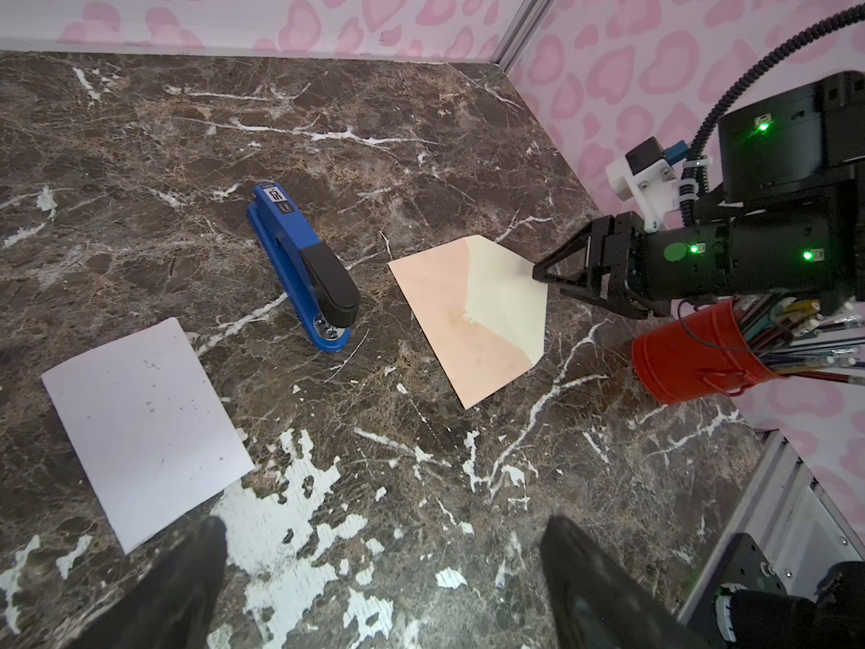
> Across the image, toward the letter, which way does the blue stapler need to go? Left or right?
left
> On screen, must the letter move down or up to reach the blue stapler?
up
